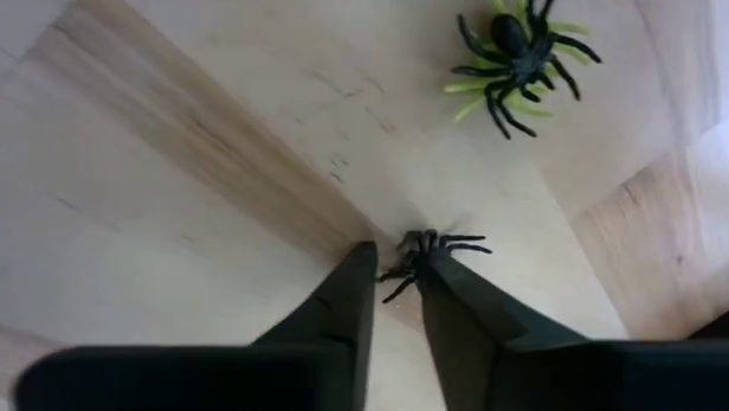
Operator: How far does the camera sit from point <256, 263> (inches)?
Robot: ~3.7 inches
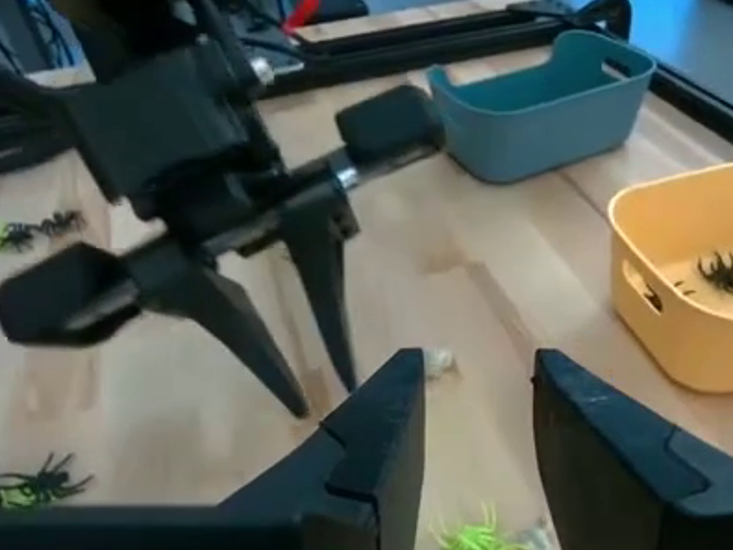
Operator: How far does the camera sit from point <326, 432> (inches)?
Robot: ~2.9 inches
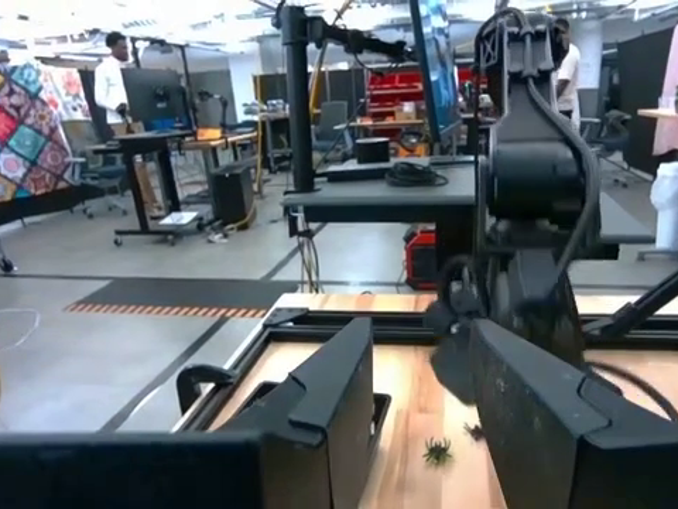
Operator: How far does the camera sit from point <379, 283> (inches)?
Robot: ~116.9 inches
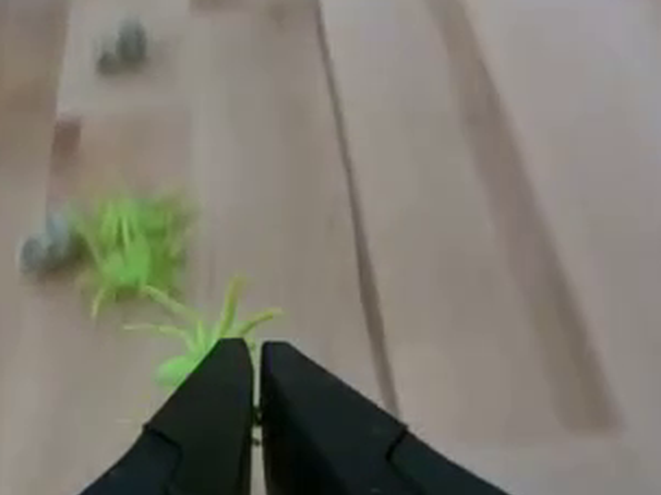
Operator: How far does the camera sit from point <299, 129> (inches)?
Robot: ~8.1 inches
